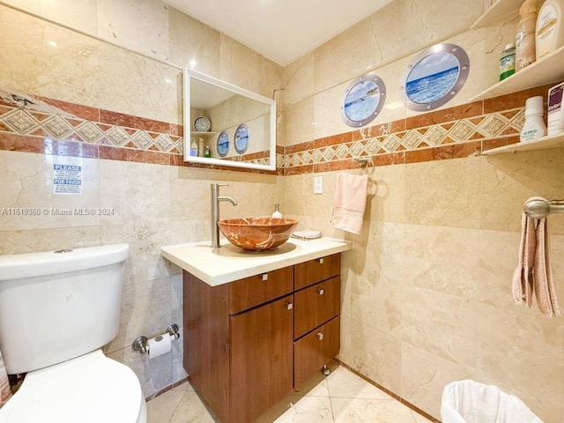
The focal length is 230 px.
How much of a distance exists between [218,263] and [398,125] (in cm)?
118

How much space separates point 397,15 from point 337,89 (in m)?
0.46

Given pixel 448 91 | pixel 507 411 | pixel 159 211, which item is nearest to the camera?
pixel 507 411

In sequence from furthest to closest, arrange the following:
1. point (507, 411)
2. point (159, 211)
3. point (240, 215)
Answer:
point (240, 215)
point (159, 211)
point (507, 411)

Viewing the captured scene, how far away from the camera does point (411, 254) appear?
123cm

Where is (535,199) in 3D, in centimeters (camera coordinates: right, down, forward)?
(79, -4, 71)

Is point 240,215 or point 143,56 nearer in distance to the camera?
point 143,56

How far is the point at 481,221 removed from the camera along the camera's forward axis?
1.01 meters

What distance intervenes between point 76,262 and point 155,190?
0.49 meters

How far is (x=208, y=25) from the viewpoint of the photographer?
1432 mm

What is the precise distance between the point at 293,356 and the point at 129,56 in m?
1.77

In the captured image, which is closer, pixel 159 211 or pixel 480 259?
pixel 480 259

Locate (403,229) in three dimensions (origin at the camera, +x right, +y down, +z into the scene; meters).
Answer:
(0.66, 0.10, 1.25)

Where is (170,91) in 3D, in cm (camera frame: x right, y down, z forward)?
(-64, -69, 131)

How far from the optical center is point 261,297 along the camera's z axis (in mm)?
1047

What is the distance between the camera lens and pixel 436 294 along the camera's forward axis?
1.15 m

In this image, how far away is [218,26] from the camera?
145cm

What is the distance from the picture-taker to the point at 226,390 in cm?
99

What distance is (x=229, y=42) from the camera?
5.05 ft

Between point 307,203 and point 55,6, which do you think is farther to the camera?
point 307,203

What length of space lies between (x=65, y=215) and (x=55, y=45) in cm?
75

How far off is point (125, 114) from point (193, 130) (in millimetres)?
338

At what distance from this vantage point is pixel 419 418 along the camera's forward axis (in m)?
1.19
